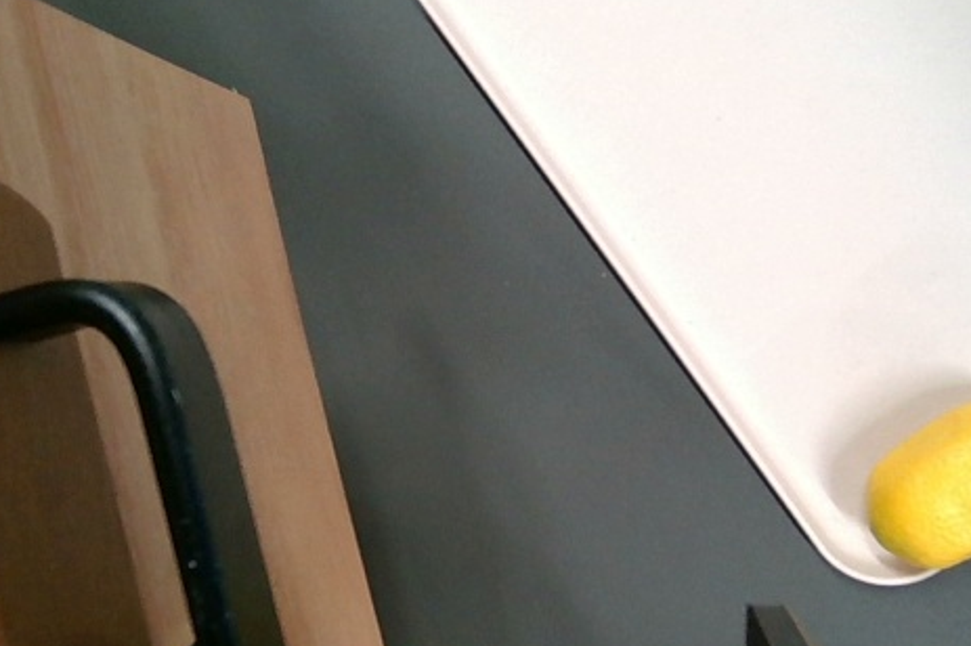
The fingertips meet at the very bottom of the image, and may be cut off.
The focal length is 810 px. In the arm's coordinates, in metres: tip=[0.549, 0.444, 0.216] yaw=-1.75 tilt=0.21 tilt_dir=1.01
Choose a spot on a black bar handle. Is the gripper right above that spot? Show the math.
Black bar handle: at (206, 531)
Where the gripper would land: (631, 429)
Gap right in the picture ≈ -0.029 m
Gap up in the picture ≈ 0.029 m, after correcting for the viewing angle (in raw pixels, the point is below the landing spot)
Picture right, in the arm's axes = (cos(yaw), sin(yaw)) = (cos(-1.75), sin(-1.75)) = (-0.178, -0.984)
Picture up, in the arm's axes = (-sin(yaw), cos(yaw)) = (0.984, -0.178)
Move = gap right × picture right + gap up × picture up = -0.029 × (-0.178, -0.984) + 0.029 × (0.984, -0.178) = (0.034, 0.023) m
Target = tip + move = (0.549, 0.444) + (0.034, 0.023) = (0.583, 0.467) m
Distance to move = √(0.034² + 0.023²) = 0.041 m
Lined up (within 0.02 m)? 0.041 ≥ 0.02, so no
